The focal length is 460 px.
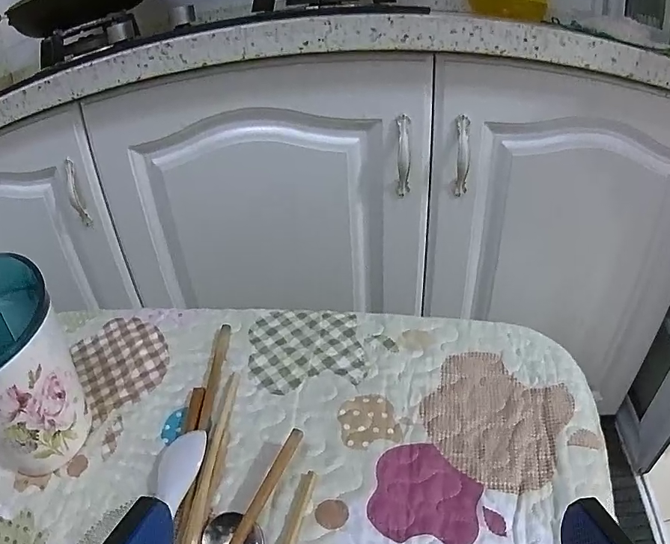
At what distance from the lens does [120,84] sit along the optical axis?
0.48 metres

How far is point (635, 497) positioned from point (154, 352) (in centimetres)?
91.7

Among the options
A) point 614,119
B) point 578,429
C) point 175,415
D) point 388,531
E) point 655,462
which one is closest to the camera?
point 388,531

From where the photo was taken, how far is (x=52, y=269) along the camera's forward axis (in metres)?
0.66

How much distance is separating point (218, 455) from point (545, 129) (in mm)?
506

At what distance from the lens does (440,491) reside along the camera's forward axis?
0.863 ft

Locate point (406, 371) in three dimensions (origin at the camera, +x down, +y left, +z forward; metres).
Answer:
(0.078, -0.056, 0.353)

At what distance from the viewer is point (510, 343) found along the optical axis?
1.225 ft

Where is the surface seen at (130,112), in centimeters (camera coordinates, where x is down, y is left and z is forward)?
(-21.3, 25.5, 52.3)

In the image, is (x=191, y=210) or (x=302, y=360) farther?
(x=191, y=210)

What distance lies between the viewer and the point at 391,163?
55.8 cm

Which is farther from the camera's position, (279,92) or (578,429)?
(279,92)

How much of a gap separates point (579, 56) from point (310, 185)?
36.5 centimetres

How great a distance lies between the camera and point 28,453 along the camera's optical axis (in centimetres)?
27.0

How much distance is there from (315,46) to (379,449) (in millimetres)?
405

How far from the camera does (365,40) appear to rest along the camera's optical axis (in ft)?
1.48

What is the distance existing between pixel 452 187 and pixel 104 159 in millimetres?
457

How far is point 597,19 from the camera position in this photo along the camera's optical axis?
0.52 meters

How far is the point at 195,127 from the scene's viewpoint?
539 millimetres

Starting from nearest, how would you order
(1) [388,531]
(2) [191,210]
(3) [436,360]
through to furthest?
1. (1) [388,531]
2. (3) [436,360]
3. (2) [191,210]

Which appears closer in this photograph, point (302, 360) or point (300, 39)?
point (302, 360)

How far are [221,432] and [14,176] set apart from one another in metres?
0.55

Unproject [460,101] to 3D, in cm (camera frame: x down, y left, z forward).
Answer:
(-20.6, -14.1, 50.5)
